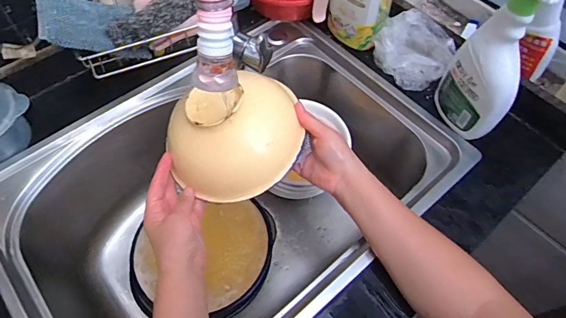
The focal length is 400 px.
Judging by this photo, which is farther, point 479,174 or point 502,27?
point 479,174

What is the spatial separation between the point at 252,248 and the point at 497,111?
37.6 cm

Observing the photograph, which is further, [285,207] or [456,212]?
[285,207]

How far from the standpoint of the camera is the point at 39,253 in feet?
1.865

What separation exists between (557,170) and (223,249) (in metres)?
0.525

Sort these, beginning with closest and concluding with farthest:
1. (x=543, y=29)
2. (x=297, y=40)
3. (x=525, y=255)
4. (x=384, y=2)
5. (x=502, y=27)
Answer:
(x=502, y=27)
(x=543, y=29)
(x=384, y=2)
(x=297, y=40)
(x=525, y=255)

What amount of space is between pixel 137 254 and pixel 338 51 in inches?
17.39

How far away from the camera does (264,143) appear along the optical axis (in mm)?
485

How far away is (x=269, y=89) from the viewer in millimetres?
519

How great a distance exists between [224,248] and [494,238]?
1.849 ft

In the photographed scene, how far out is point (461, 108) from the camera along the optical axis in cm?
54.7

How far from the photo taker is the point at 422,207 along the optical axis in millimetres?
522

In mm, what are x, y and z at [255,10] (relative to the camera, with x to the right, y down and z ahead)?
(-48, -263, 702)

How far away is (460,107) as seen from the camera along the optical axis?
1.795 feet

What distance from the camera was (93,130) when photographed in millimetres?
596

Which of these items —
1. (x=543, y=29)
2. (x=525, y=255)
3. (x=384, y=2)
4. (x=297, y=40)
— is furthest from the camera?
(x=525, y=255)

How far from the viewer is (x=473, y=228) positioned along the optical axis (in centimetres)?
50.6

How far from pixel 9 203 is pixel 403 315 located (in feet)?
1.697

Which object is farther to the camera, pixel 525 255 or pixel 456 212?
pixel 525 255

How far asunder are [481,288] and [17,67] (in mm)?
660

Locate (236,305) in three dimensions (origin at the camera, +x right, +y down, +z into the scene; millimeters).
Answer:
(-61, 194, 525)

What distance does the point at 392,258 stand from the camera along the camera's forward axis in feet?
1.464

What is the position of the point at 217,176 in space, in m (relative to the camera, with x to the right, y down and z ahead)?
(-0.080, 0.021, 0.485)
